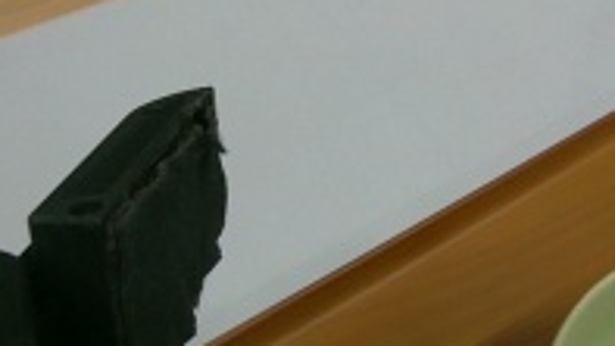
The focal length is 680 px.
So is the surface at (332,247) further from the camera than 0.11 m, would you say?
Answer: yes
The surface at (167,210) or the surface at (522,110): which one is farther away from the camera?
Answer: surface at (522,110)
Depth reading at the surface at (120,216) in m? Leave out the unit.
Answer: 0.072
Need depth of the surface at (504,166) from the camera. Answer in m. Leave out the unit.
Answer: 0.298
